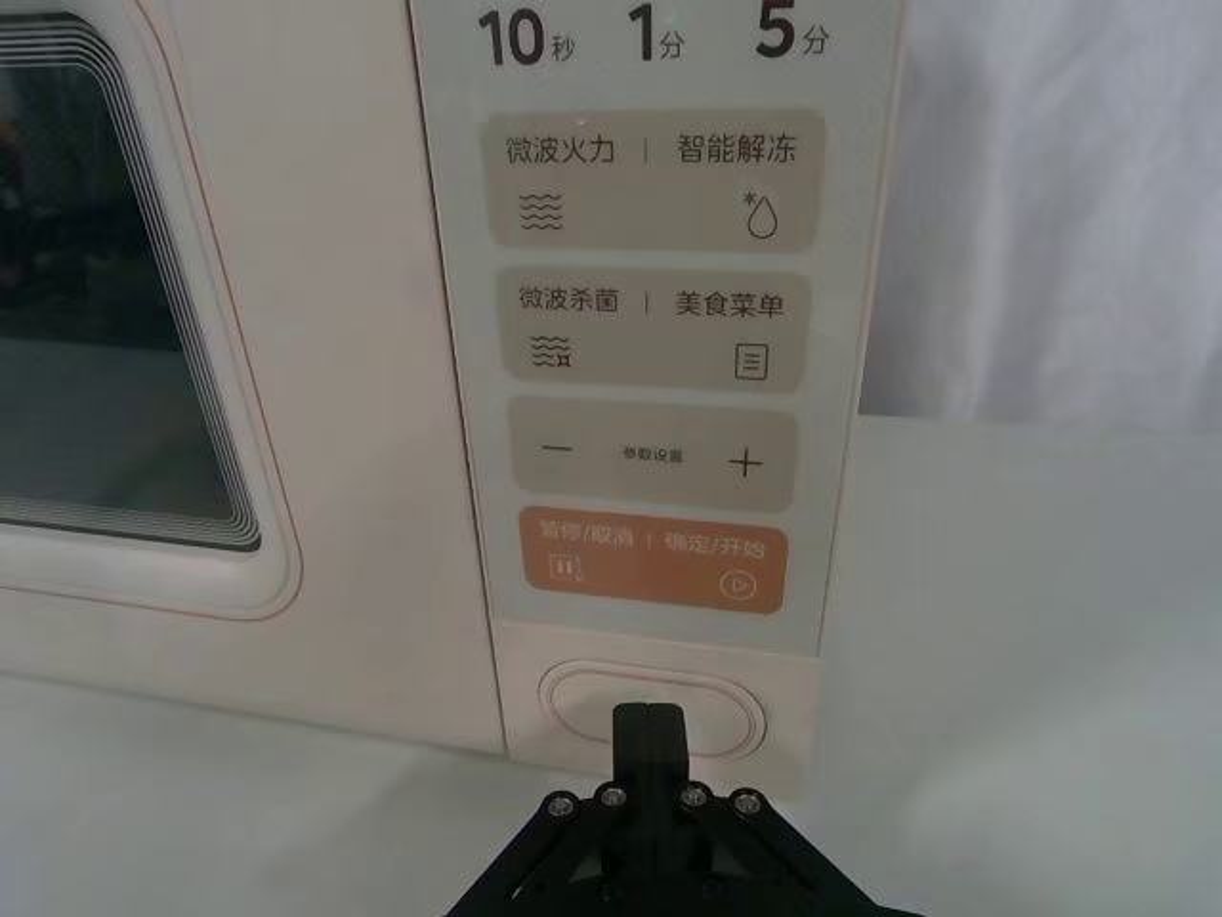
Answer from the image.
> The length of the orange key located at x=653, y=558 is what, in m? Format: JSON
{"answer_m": 0.058}
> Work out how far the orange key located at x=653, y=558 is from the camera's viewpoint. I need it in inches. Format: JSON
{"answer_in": 6.5}
